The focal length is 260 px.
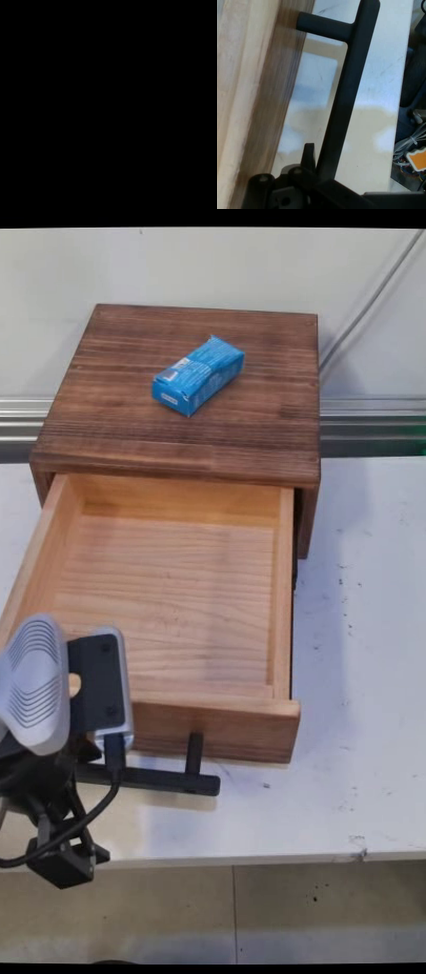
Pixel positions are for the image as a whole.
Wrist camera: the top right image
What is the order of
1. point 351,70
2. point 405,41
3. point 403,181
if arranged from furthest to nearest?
point 403,181 → point 405,41 → point 351,70

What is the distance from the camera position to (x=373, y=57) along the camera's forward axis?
25.9 cm

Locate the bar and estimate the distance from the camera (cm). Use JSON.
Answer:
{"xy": [343, 93], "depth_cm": 17.8}

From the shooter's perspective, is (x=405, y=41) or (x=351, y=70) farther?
(x=405, y=41)

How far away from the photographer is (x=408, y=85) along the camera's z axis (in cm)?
110.3

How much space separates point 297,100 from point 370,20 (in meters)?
0.115

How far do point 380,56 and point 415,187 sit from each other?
936 millimetres

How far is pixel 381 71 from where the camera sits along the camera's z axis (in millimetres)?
260

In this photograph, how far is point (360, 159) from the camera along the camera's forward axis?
0.881 feet

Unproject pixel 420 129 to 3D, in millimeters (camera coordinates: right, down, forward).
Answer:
(369, 93, 982)

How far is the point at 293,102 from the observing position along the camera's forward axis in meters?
0.263

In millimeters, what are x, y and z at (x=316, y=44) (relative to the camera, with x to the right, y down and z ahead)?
(-4, -60, 260)

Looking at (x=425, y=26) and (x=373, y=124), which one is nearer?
(x=373, y=124)

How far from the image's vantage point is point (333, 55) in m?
0.260

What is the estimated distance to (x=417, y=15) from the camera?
1.150 meters

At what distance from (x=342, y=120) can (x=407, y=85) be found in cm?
99.1

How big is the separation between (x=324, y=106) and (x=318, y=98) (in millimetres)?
10

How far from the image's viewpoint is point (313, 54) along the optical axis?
26.0 centimetres
